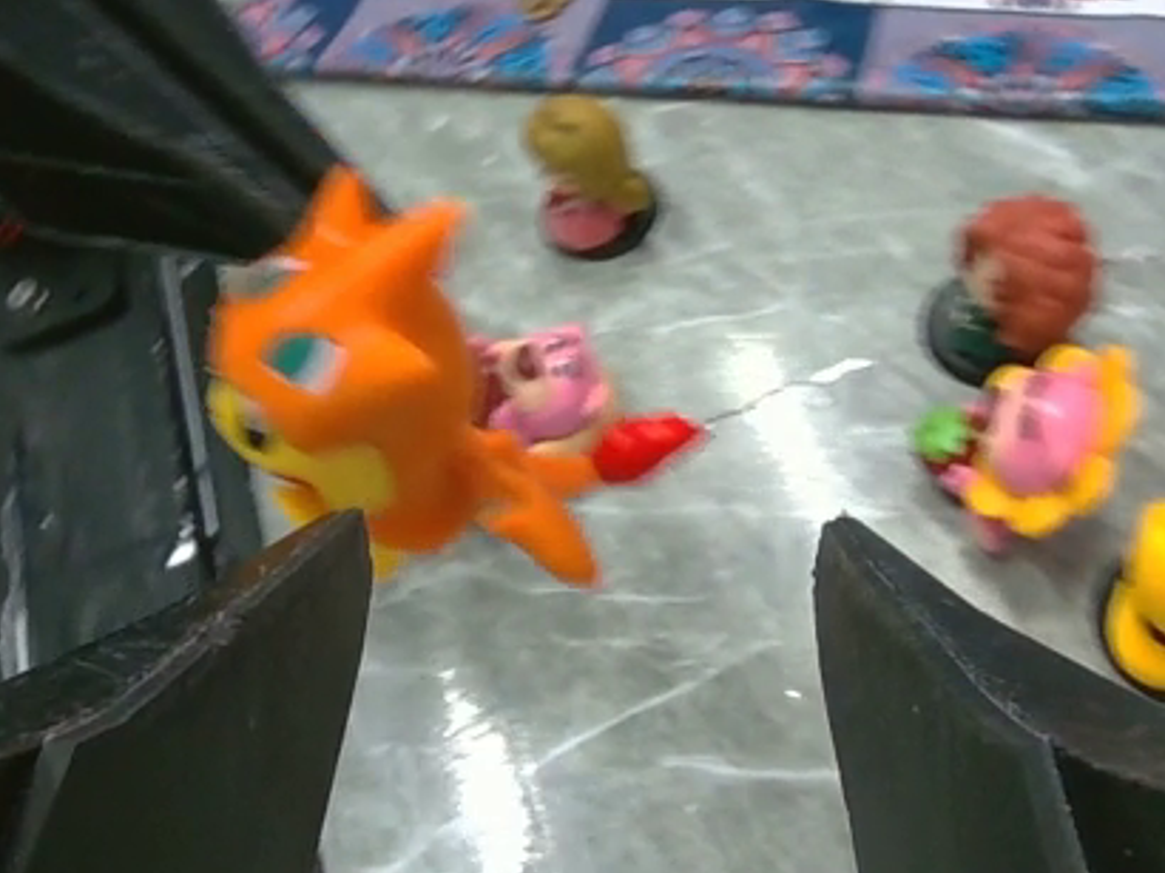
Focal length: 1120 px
> I'm curious how wide the pink toy located at (1052, 422) is.
5.8 centimetres
> The orange toy located at (339, 348) or the pink toy located at (1052, 422): which one is farther away from the camera?
The pink toy sits farther back.
> How far do you reckon the orange toy located at (339, 348) is from the pink toy located at (1052, 422)?
Somewhere around 20.5 centimetres.
